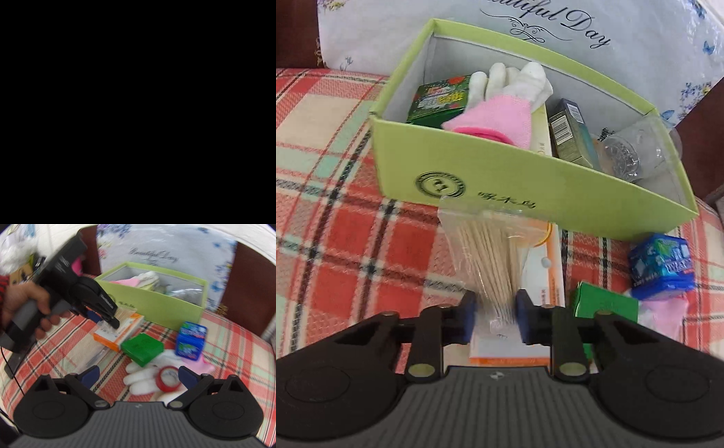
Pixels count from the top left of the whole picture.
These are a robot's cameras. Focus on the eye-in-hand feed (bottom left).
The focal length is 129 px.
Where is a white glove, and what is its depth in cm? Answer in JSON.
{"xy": [142, 379], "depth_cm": 21.9}
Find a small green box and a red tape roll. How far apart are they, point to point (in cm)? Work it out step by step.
Small green box: at (142, 347), depth ~ 24.0 cm
Red tape roll: at (168, 379), depth ~ 20.7 cm
Offset in the image plane ~ 6.9 cm
Depth offset = 24.0 - 20.7 = 3.3 cm
Straight-line distance = sqrt(offset in the image plane**2 + depth offset**2) = sqrt(6.9**2 + 3.3**2) = 7.6 cm
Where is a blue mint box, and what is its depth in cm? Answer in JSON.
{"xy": [190, 340], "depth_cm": 21.7}
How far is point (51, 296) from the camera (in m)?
0.14
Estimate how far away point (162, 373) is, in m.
0.21
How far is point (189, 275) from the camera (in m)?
0.33
